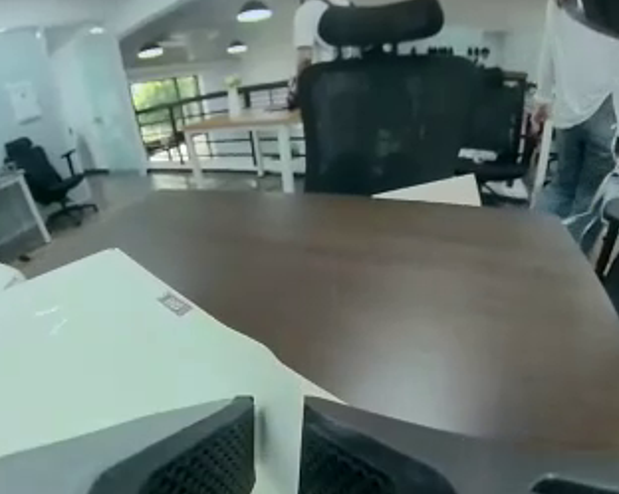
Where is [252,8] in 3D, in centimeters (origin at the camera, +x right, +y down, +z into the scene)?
(-69.3, -348.7, 366.5)

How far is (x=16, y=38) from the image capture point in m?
1.984

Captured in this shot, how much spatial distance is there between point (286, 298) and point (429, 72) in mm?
742

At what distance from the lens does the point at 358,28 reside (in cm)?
75.8

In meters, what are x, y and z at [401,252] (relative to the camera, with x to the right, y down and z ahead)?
(0.122, 0.008, 0.400)

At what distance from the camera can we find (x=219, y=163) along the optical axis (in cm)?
356.6

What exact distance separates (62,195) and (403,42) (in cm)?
325.6

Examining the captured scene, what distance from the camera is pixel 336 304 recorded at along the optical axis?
0.323m

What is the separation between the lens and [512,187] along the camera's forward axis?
2.288 metres

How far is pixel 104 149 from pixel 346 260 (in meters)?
5.288

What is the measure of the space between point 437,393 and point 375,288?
0.140m

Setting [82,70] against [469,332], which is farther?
[82,70]

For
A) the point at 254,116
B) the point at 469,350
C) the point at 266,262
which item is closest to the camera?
the point at 469,350

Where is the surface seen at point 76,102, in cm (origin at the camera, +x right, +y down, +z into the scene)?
(-374.7, -246.2, 375.4)

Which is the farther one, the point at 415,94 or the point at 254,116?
the point at 254,116

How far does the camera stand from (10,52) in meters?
1.976

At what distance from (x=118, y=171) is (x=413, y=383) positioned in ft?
17.566

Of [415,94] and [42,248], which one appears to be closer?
[415,94]

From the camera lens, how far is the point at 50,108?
256.3cm

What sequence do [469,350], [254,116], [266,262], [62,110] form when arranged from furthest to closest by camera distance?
[62,110]
[254,116]
[266,262]
[469,350]

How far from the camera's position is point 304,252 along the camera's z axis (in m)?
0.416

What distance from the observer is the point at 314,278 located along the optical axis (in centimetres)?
36.5

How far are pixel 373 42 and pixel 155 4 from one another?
11.682ft
